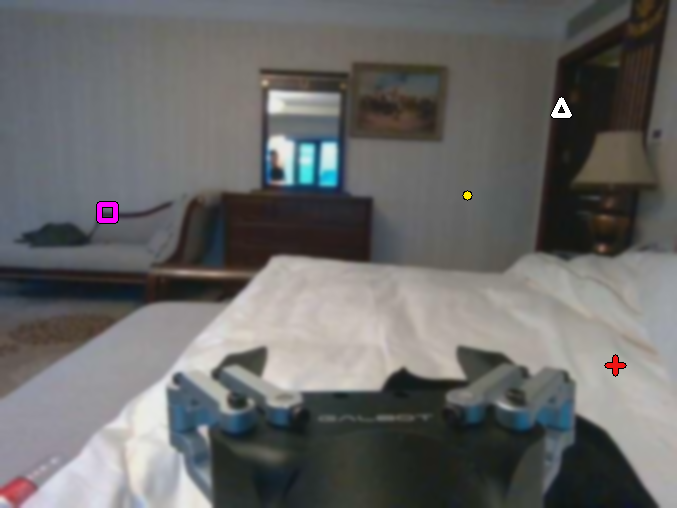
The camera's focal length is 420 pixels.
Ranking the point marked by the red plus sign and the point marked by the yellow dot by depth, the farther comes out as the point marked by the yellow dot.
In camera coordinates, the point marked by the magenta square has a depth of 3.63 m.
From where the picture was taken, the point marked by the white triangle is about 3.44 m away.
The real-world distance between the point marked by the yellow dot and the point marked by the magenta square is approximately 3.16 m.
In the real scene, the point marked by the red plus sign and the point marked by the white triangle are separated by 3.30 m, point to point.
